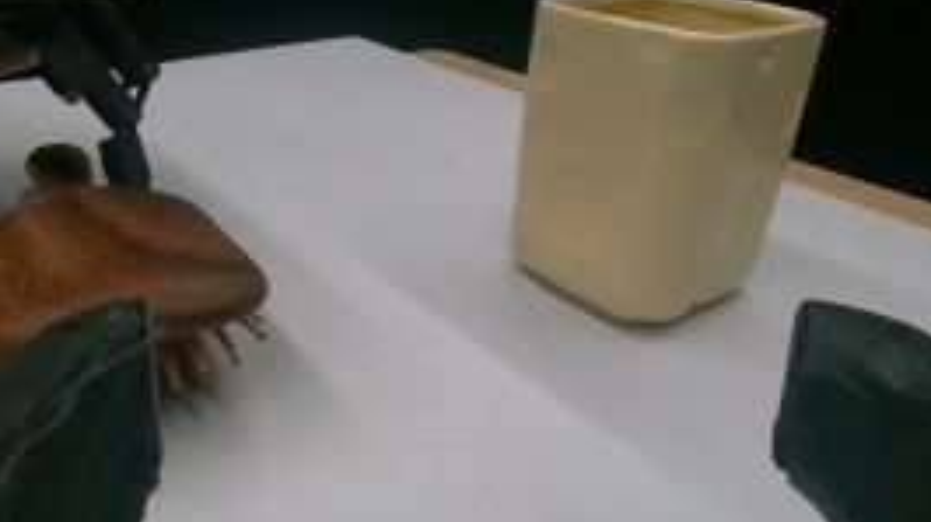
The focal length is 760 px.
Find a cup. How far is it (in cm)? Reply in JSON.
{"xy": [666, 68], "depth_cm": 23.7}
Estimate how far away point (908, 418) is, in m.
0.07
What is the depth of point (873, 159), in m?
1.63
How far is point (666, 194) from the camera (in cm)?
25.5
